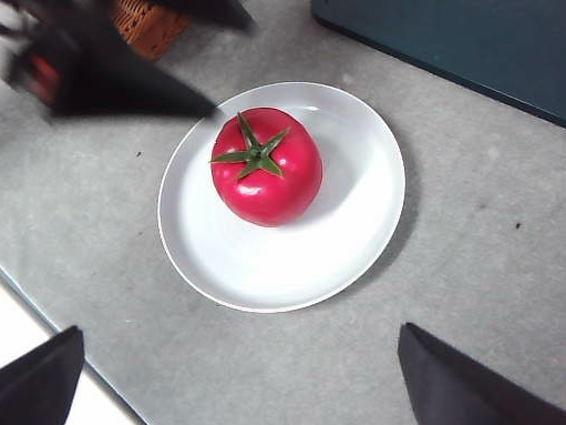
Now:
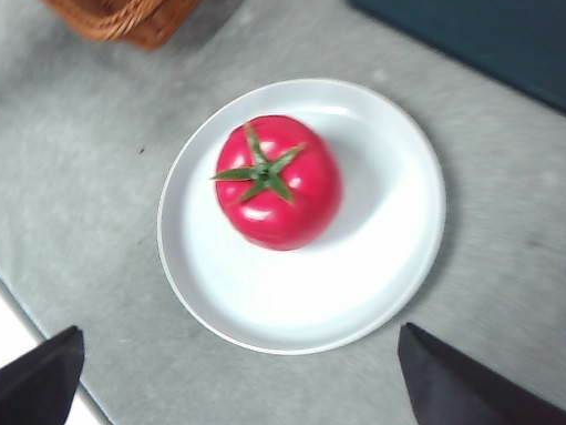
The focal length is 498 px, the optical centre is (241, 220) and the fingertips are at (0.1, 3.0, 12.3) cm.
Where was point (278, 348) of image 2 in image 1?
[270, 308]
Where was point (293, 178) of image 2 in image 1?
[281, 158]
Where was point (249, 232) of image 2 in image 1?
[244, 208]
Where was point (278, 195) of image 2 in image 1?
[270, 172]
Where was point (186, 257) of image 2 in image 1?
[184, 240]
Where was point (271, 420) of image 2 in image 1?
[267, 374]
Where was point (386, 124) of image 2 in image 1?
[355, 117]
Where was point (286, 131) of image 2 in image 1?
[274, 119]
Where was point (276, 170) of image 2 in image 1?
[267, 152]
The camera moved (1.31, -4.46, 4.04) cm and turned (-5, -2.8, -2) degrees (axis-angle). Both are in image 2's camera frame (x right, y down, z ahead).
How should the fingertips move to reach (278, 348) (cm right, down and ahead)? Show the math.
In image 1: (270, 308)
Lens distortion: small
Without the rotation = (270, 308) rotated by (5, 2.8, 2) degrees = (292, 265)
Shift in y = 265 − 348 = -83 px
Pixels from centre = 265 − 220 = 45 px
Depth = (focal length × move down − pixels from centre × move ahead) / shift = (498 × (-4.46) − 45 × 4.04) / (-83) = (-2221.08 − 181.8) / (-83) = -2402.88 / (-83) = 29.0 cm
Right of the camera = (x − centre x) × depth / focal length = (278 − 241) × 29.0 / 498 = 2.2 cm
Down from the camera = (y − centre y) × depth / focal length = (348 − 220) × 29.0 / 498 = 7.5 cm
Offset = (right, down, depth) − fingertips = (2.2, 7.5, 29.0) − (0.1, 3.0, 12.3) = (2.1, 4.5, 16.7) cm
If I closed now, would that point be between the fingertips? no
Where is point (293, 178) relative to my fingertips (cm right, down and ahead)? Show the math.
In image 1: (281, 158)
Lens distortion: small
Without the rotation = (281, 158) rotated by (5, 2.8, 2) degrees = (309, 115)
Shift in y = 115 − 178 = -63 px
Pixels from centre = 115 − 220 = -105 px
Depth = (focal length × move down − pixels from centre × move ahead) / shift = (498 × (-4.46) − (-105) × 4.04) / (-63) = (-2221.08 − (-424.2)) / (-63) = -1796.88 / (-63) = 28.5 cm
Right of the camera = (x − centre x) × depth / focal length = (293 − 241) × 28.5 / 498 = 3.0 cm
Down from the camera = (y − centre y) × depth / focal length = (178 − 220) × 28.5 / 498 = -2.4 cm
Offset = (right, down, depth) − fingertips = (3.0, -2.4, 28.5) − (0.1, 3.0, 12.3) = (2.9, -5.4, 16.2) cm
If I closed now, would that point be between the fingertips? no
